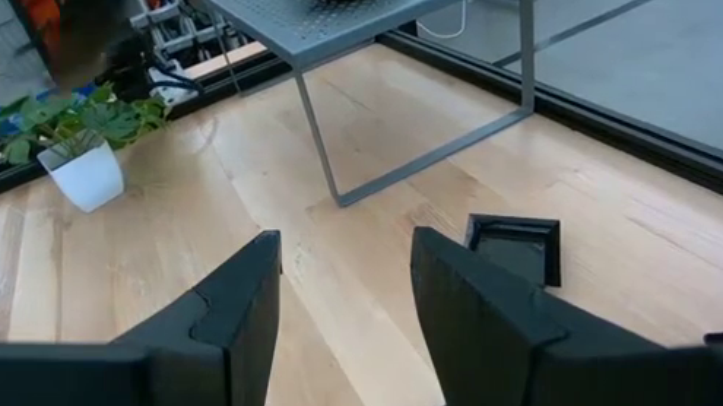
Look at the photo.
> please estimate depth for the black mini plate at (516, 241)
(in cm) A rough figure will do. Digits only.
34
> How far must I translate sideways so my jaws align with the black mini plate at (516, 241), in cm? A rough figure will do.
right 15
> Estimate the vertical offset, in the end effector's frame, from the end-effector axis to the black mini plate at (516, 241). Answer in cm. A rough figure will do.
down 12
